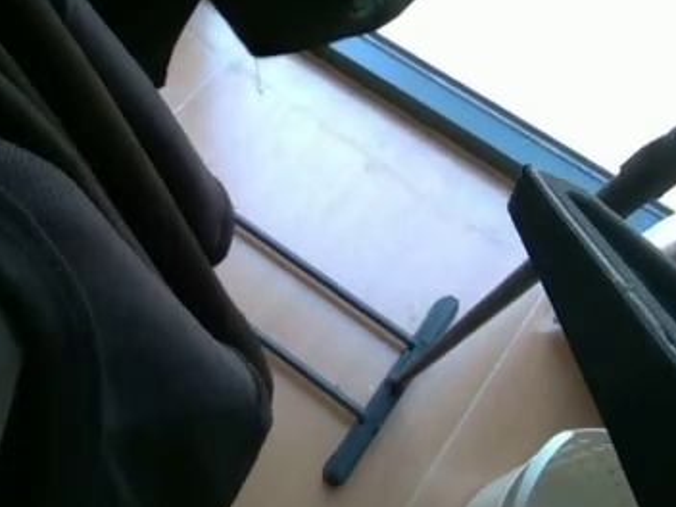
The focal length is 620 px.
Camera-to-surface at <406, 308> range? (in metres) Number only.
1.18

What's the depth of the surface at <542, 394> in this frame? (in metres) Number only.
1.18

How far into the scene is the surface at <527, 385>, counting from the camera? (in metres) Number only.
1.18

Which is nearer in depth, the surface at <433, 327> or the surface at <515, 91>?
surface at <433, 327>

